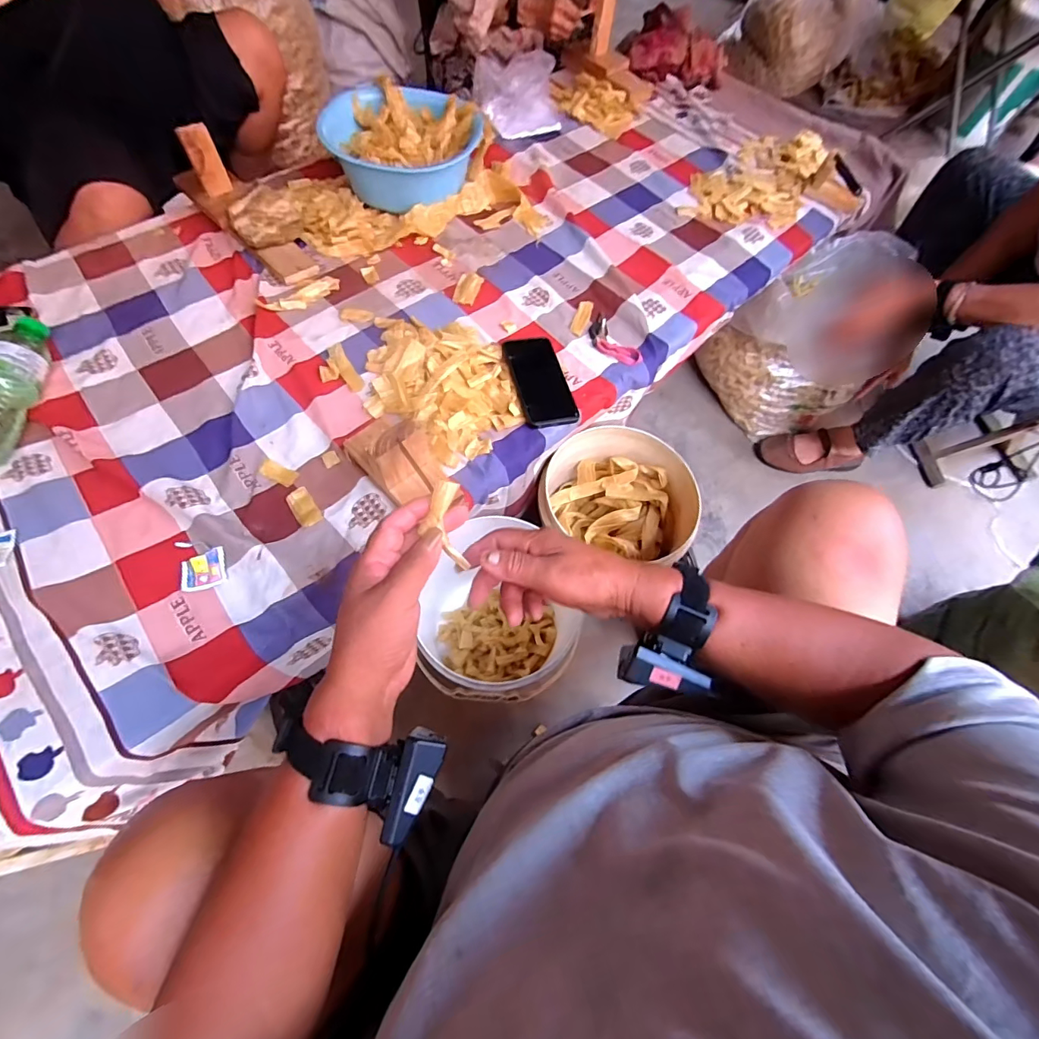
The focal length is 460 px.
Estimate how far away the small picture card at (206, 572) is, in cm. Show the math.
Endpoints: (181, 570), (226, 570)
True size: about 5.3 cm
Apparent size = 226 - 181 = 45 px
Depth = focal length * true size / apparent size = 460 * 5.3 / 45 = 54.2 cm
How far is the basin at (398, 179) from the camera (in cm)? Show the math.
Endpoints: (316, 132), (484, 132)
True size: about 31.1 cm
Apparent size = 484 - 316 = 168 px
Depth = focal length * true size / apparent size = 460 * 31.1 / 168 = 85.2 cm
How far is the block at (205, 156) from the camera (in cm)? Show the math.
Endpoints: (188, 125), (222, 196)
True size: about 12.8 cm
Apparent size = sqrt((222 - 188)^2 + (196 - 125)^2) = 79 px
Depth = focal length * true size / apparent size = 460 * 12.8 / 79 = 74.5 cm
